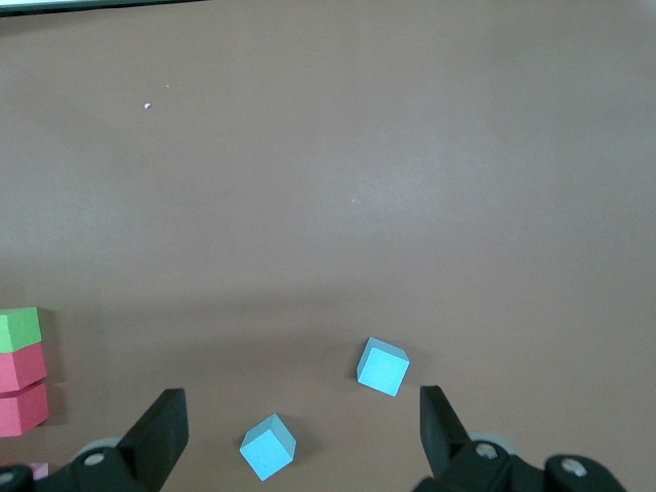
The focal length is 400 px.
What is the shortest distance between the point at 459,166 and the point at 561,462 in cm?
58.9

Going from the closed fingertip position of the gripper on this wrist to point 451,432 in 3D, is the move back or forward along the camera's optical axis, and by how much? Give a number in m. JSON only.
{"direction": "back", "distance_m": 0.048}

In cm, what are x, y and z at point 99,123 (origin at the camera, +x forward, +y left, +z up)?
(64.9, 38.1, 20.5)

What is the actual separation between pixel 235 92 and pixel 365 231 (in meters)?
0.31

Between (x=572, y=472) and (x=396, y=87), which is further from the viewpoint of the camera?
(x=396, y=87)

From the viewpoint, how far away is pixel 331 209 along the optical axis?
646 millimetres

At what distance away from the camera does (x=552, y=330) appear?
0.64m

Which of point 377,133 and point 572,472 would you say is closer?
point 572,472

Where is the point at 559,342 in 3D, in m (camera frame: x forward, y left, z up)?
(0.644, -0.374, -0.156)

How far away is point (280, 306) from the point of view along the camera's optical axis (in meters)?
0.66

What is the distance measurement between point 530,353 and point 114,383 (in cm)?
69.7

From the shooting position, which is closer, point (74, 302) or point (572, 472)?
point (572, 472)

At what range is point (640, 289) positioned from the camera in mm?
636

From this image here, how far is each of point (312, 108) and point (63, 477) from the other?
611 millimetres

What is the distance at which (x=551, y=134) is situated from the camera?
0.63 meters

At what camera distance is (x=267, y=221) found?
25.56 inches

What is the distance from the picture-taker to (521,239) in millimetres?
639

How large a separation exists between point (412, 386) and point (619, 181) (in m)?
0.47

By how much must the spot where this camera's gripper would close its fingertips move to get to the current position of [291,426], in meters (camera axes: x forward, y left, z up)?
(0.499, 0.054, -0.241)

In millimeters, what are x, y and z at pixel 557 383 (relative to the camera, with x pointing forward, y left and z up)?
(647, -373, -224)

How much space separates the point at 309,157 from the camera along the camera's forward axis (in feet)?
2.11

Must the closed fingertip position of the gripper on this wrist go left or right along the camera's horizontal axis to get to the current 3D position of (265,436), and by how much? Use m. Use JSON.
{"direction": "left", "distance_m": 0.087}

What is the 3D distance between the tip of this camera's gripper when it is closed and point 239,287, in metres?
0.51

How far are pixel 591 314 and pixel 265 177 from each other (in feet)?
1.89

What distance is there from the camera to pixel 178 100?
644 mm
